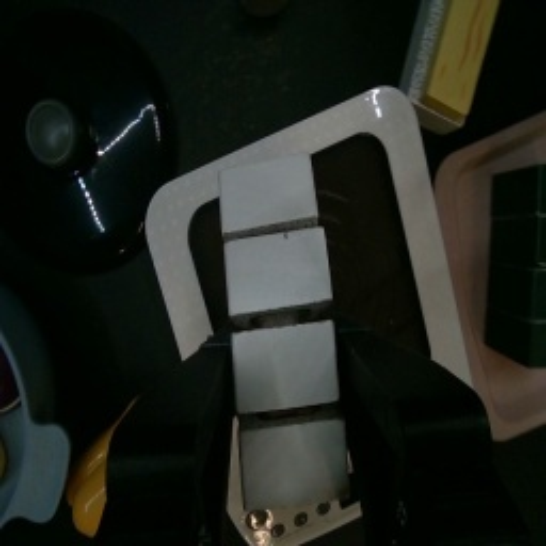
[request] Where along the depth axis is the point at (444, 421), counting from the camera?
A) 20 mm B) 38 mm C) 73 mm D) 141 mm
[reply] C
[request] Where along the depth axis is the point at (212, 229), counting from the camera?
A) 182 mm B) 92 mm
[reply] A
[request] Where along the depth axis is the point at (131, 472), counting from the camera?
A) 142 mm B) 33 mm C) 69 mm
[reply] C
[request] Where along the depth axis is the point at (197, 338), counting from the camera?
A) 366 mm B) 179 mm
[reply] B
[request] Where along the depth axis is the point at (190, 463), counting from the camera?
A) 69 mm B) 44 mm
[reply] A
[request] Where along the depth axis is the point at (120, 154), counting from the camera?
A) 294 mm B) 193 mm C) 447 mm D) 681 mm
[reply] B
[request] Does the point at (105, 146) lie beyond 90 mm of the camera?
A) No B) Yes
[reply] B
[request] Tell me how far it is between the point at (131, 472) and the point at (190, 463). No need to be exact.
[reply] 12 mm
